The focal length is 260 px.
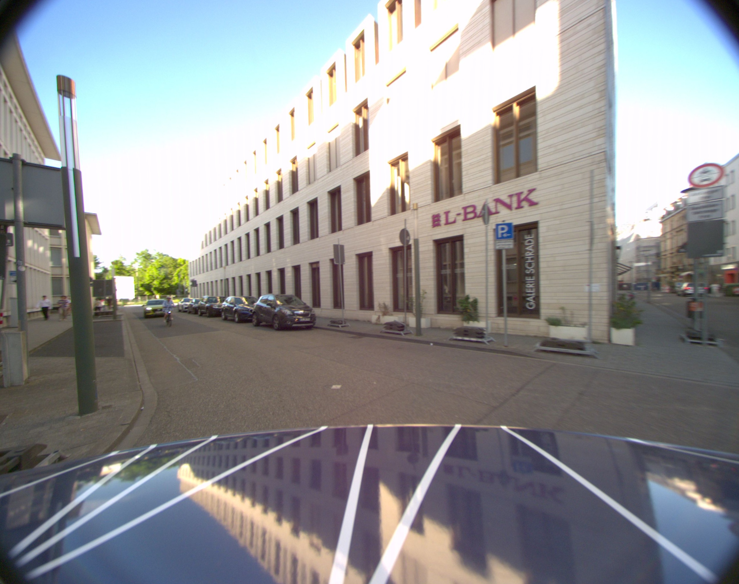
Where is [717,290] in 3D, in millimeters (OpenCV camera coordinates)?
(47161, -614, 35326)

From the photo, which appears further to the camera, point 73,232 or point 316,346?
point 316,346

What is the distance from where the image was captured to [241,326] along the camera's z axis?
47.2 feet

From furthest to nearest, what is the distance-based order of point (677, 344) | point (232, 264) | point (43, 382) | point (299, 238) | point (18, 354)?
point (232, 264)
point (299, 238)
point (677, 344)
point (43, 382)
point (18, 354)

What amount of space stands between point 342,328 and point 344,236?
548 cm

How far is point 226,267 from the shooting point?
1218 inches

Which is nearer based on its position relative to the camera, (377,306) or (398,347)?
(398,347)

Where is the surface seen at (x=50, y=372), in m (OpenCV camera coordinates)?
(-7.44, 1.80, 6.03)

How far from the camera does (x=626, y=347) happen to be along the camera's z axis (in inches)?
255

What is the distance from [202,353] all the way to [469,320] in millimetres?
8813

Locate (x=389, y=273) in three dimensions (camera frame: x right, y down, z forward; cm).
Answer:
(88, -102, 1225)

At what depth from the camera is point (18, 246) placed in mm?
5007

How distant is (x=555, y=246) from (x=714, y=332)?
7.84 metres

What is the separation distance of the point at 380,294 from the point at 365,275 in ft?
7.15

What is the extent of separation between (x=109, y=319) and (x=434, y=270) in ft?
90.1

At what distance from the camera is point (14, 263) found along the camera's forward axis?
490 cm

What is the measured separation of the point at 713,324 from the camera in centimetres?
1133

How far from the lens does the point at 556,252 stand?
746 centimetres

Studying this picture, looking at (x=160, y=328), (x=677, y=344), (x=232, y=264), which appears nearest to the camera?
(x=677, y=344)

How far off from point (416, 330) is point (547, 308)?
394cm

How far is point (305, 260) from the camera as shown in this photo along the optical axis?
17.6 meters

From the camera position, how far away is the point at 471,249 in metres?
9.28

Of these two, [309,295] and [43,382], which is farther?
[309,295]
